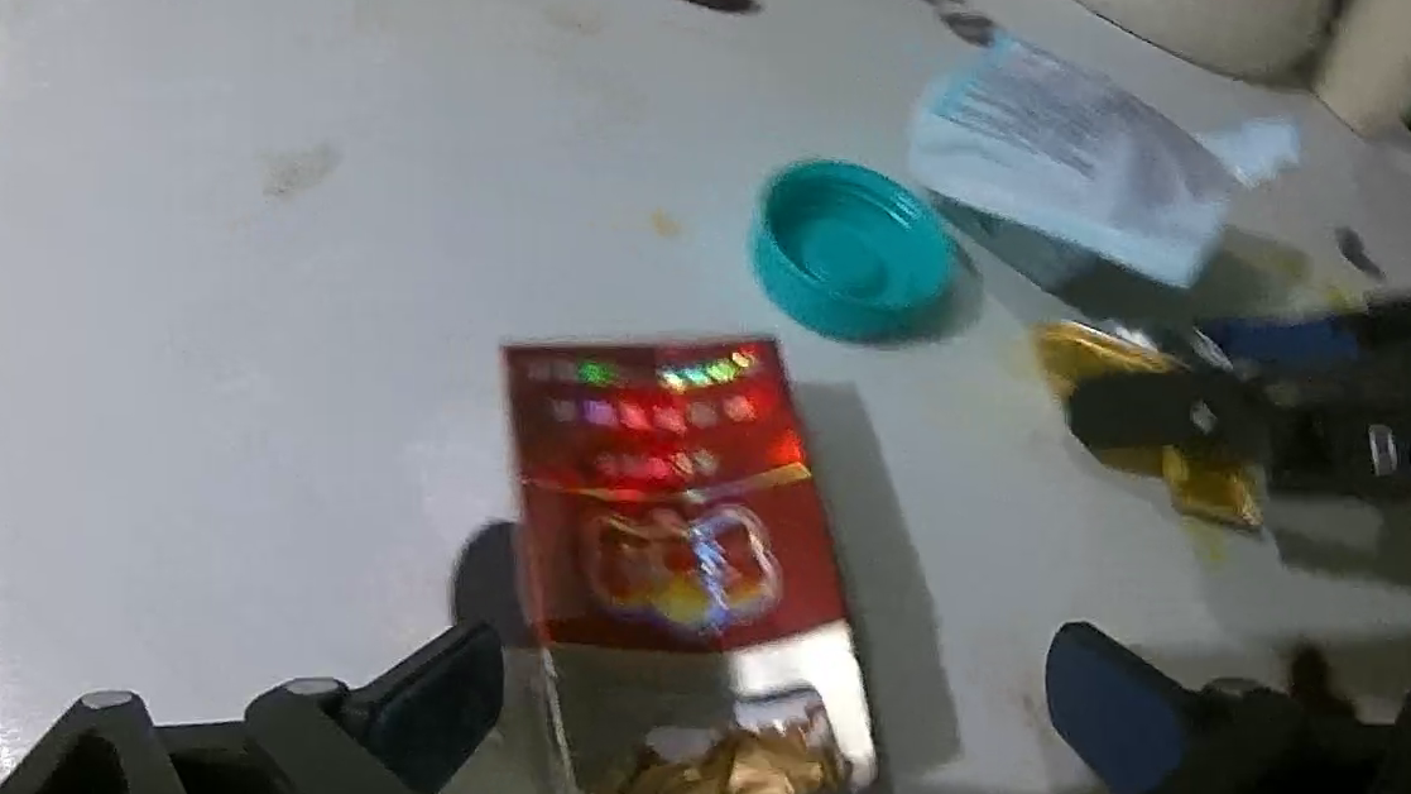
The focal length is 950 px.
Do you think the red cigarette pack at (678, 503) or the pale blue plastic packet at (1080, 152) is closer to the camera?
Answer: The closer one is the red cigarette pack.
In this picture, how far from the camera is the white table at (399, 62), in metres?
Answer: About 0.236 metres.
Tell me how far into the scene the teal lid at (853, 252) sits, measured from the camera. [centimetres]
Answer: 23.2 centimetres from the camera.
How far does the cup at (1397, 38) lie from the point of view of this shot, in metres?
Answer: It's 0.383 metres away.
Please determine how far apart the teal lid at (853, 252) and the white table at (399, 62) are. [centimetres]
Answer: It's about 13.7 centimetres.
